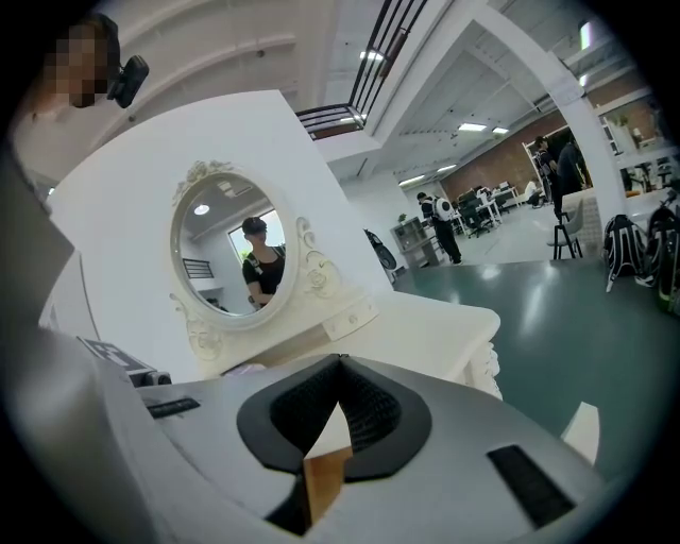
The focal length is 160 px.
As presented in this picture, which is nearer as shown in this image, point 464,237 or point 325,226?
point 325,226

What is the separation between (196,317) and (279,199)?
0.53m

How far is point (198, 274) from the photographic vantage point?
0.50 meters

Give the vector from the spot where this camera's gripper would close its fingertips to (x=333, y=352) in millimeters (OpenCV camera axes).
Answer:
(-13, 161, 296)

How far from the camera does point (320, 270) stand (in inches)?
21.42

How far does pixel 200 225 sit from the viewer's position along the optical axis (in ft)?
1.67

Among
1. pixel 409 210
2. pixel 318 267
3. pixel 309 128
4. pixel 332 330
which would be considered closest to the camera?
pixel 332 330

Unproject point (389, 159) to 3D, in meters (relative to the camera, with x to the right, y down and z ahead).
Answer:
(1.112, -2.570, 3.156)

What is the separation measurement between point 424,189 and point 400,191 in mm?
1303

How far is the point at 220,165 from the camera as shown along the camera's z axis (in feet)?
1.51

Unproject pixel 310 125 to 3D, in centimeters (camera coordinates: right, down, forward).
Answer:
(-52.7, -257.7, 222.6)

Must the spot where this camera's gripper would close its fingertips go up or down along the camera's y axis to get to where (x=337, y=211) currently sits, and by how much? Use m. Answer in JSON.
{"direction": "up", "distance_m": 0.285}

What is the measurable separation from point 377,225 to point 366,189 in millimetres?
926

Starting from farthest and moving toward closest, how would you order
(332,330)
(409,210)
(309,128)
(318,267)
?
(409,210), (309,128), (318,267), (332,330)

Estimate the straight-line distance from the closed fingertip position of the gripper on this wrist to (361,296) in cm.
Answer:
36.0

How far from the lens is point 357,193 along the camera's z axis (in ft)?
11.44

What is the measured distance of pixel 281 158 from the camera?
0.54 m

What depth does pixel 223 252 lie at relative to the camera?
0.53 meters

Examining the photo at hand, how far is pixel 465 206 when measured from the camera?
3.46 metres

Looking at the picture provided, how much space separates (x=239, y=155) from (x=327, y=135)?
8.426ft

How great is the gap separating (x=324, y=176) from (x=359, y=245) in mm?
321

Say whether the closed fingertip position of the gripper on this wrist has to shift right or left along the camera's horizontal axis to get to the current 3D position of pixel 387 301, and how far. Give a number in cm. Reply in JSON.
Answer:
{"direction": "right", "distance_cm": 16.9}

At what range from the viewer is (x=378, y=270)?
0.64 m

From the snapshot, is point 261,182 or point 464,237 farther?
point 464,237

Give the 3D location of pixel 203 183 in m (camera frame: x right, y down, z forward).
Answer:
(-0.530, -0.344, 0.460)

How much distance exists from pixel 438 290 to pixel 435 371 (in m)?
2.28
